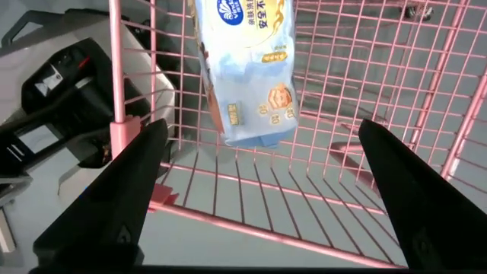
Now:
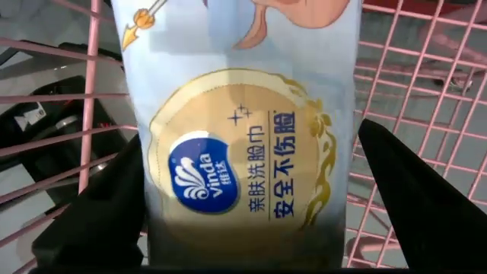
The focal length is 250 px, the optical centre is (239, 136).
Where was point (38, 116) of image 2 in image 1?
[56, 80]
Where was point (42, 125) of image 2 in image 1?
[61, 88]
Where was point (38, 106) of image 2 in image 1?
[54, 72]
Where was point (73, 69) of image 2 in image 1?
[83, 32]
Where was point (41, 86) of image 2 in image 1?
[56, 51]
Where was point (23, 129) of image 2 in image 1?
[44, 94]
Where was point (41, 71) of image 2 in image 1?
[54, 37]
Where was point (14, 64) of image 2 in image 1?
[26, 34]
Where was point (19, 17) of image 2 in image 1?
out of view
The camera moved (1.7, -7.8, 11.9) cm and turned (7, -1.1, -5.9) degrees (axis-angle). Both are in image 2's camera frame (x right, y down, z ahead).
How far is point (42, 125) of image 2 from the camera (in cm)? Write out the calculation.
Match in image 1: (61, 88)
Lens distortion: small
Without the rotation = (61, 88) rotated by (-7, 1.1, 5.9) degrees = (76, 102)
Disparity in x = 76 - 42 = 34 px
Pixels from centre = 76 - 239 = -163 px
Depth = (focal length * move right - pixels from centre * move ahead) / disparity = (250 * 1.7 - (-163) * 11.9) / 34 = (425 - (-1939.7)) / 34 = 2364.7 / 34 = 69.5 cm
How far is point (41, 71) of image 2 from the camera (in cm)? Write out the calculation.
Match in image 1: (54, 37)
Lens distortion: small
Without the rotation = (54, 37) rotated by (-7, 1.1, 5.9) degrees = (78, 55)
Disparity in x = 78 - 41 = 37 px
Pixels from centre = 78 - 239 = -161 px
Depth = (focal length * move right - pixels from centre * move ahead) / disparity = (250 * 1.7 - (-161) * 11.9) / 37 = (425 - (-1915.9)) / 37 = 2340.9 / 37 = 63.3 cm
